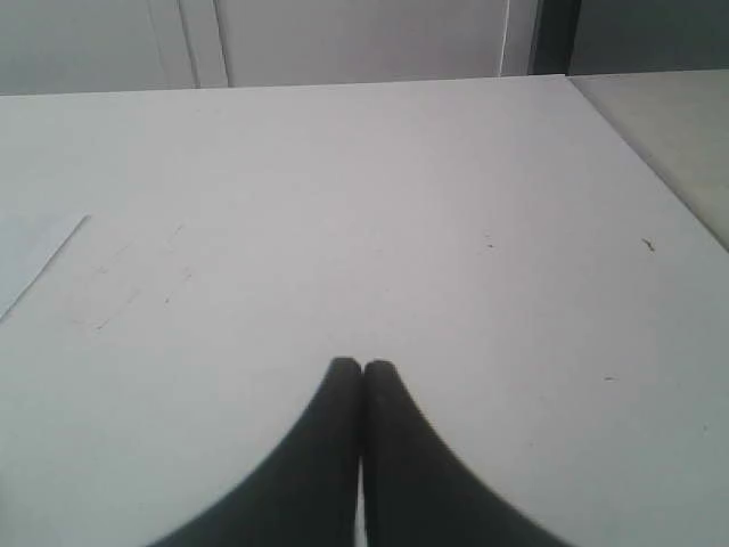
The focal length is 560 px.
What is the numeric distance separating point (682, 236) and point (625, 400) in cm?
17.1

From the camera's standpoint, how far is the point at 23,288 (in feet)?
1.357

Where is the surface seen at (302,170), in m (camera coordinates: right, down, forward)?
(-0.056, -0.074, 0.528)

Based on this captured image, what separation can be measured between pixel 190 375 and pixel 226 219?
0.546 feet

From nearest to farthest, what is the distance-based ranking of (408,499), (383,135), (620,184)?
(408,499) → (620,184) → (383,135)

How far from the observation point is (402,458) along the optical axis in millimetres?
75

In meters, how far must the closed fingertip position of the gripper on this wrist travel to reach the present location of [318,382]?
0.209

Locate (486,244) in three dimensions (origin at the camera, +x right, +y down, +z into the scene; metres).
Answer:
(0.093, -0.003, 0.418)

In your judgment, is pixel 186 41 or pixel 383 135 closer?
pixel 383 135

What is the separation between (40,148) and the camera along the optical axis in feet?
1.965

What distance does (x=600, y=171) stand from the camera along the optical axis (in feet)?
1.618

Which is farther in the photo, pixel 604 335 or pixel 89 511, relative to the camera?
pixel 604 335

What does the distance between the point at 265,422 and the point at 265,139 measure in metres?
0.355

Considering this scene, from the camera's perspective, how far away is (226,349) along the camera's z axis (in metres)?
0.349

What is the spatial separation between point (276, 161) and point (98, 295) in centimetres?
21.4

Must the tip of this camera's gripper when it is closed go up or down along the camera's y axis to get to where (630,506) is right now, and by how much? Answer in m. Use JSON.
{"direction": "down", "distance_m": 0.082}

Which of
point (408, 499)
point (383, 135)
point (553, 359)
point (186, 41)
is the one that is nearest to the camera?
point (408, 499)

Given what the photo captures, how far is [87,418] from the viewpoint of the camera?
316 mm

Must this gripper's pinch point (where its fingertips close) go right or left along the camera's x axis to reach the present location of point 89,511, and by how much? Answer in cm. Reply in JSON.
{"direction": "left", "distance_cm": 13.2}

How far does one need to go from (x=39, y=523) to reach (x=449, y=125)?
477 mm

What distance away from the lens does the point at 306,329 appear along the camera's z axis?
0.358 m

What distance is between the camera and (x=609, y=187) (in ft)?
1.548

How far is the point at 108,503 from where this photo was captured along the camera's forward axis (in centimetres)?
27.4

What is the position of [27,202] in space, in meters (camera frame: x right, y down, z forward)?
(-0.300, -0.042, 0.510)

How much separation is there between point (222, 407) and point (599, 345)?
0.220 meters

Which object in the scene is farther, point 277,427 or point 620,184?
point 620,184

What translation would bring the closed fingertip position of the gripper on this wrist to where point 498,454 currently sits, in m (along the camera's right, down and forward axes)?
(0.066, 0.068, 0.160)
